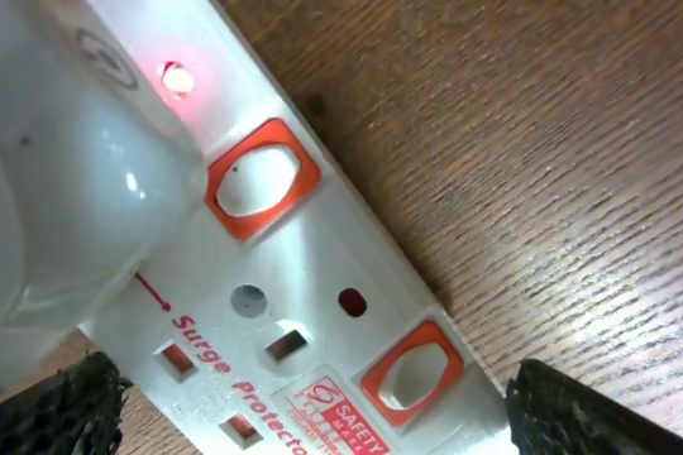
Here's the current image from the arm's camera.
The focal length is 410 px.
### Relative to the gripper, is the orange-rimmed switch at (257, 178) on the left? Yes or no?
Yes.

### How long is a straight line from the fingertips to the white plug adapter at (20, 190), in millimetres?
71 mm.

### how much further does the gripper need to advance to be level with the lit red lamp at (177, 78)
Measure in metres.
0.007 m.

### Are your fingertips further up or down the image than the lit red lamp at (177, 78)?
Down.

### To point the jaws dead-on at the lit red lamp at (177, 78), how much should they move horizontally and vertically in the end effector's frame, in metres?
0.026 m to the left, 0.064 m up.

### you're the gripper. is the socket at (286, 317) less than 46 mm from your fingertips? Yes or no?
Yes.

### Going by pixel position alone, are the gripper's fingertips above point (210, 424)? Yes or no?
Yes.

